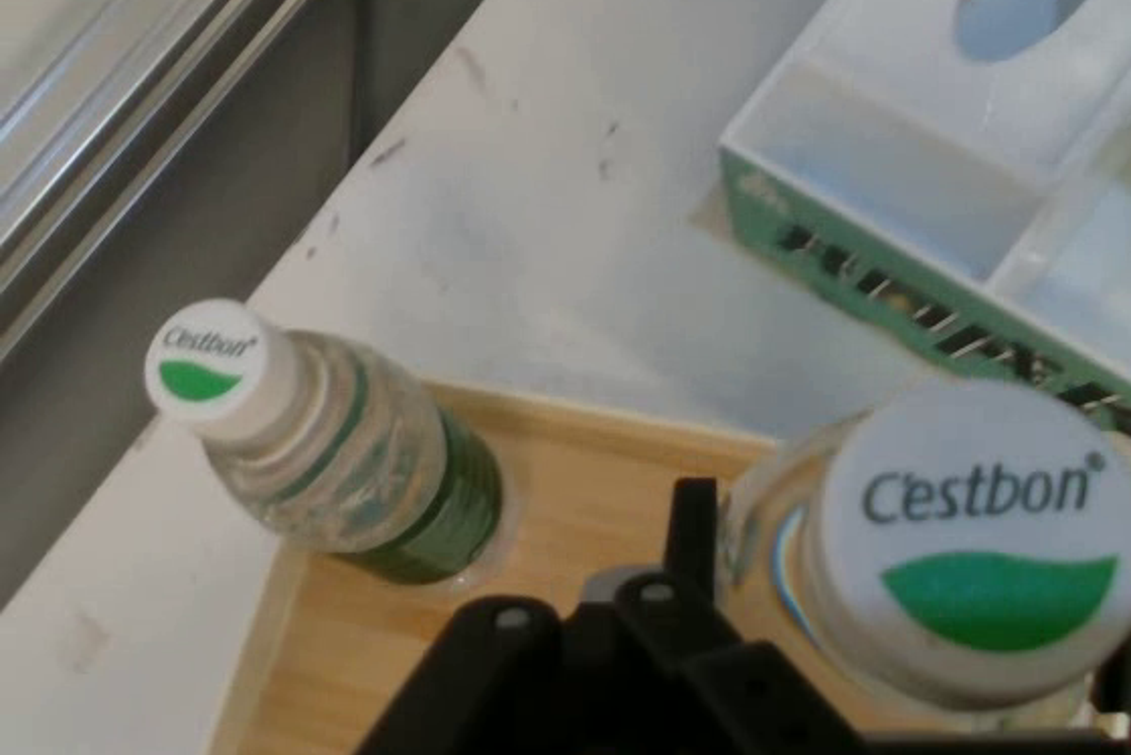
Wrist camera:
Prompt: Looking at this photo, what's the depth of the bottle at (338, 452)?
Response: 32.5 cm from the camera.

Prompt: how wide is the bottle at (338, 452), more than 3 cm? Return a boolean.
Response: True

